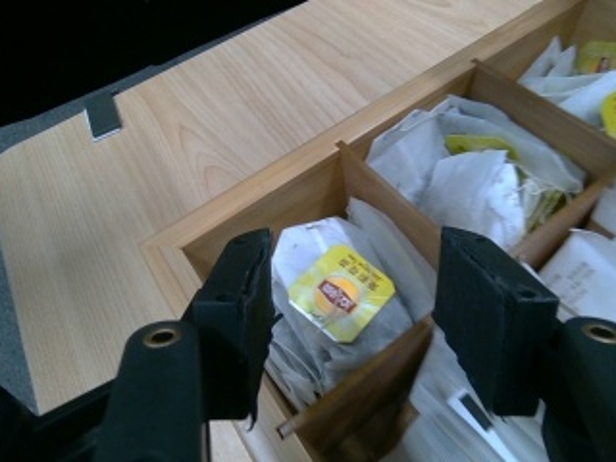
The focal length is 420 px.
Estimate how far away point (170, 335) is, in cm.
6.6
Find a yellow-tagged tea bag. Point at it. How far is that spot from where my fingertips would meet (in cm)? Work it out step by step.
Where the fingertips would meet: at (352, 255), depth ≈ 11.2 cm
Yellow-tagged tea bag: at (341, 293), depth ≈ 14.3 cm
Ahead = object depth − fingertip depth = 14.3 − 11.2 = 3.1 cm
Right of the fingertips ≈ -0.1 cm
Down from the fingertips ≈ 1.5 cm
Total distance = √(ahead² + right² + down²) = √(3.1² + (-0.1)² + 1.5²) = 3.4 cm
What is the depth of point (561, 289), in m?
0.136
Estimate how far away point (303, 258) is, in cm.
15.1
